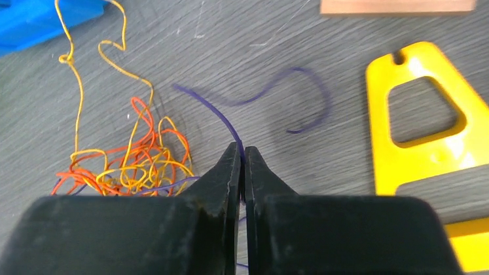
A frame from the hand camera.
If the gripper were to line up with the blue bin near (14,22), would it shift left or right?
Left
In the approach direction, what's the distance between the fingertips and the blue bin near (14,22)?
Approx. 104 mm
